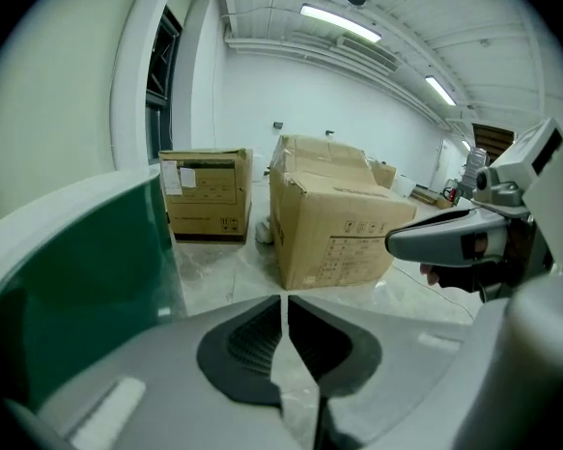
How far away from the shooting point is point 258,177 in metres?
2.354

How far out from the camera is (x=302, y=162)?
68.2cm

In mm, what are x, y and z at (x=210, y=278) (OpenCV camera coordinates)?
(-327, 247, 610)

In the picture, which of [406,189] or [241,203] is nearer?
[241,203]

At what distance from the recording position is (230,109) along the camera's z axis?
6.744 feet

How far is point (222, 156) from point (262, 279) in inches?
23.41

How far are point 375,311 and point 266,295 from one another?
1.596 ft

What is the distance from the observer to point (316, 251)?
50.3 centimetres

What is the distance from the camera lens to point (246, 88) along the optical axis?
1.927 metres

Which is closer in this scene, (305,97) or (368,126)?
(305,97)

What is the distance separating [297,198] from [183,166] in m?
0.561

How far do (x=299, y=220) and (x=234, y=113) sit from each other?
2708mm

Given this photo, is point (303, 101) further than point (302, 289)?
Yes

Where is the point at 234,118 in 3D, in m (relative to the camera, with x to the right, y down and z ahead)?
(-0.832, -1.876, 2.150)

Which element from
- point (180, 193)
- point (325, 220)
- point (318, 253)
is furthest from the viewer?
point (180, 193)

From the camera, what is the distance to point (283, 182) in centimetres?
59.4

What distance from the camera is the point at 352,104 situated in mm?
2260

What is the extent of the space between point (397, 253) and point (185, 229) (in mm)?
925

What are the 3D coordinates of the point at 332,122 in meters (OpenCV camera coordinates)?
(1.006, -2.022, 2.418)

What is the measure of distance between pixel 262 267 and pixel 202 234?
0.403 m

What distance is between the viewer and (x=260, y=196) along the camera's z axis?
1680 millimetres

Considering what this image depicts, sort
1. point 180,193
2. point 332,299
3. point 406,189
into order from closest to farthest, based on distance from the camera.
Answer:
point 332,299 < point 180,193 < point 406,189

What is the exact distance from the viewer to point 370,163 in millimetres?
2496
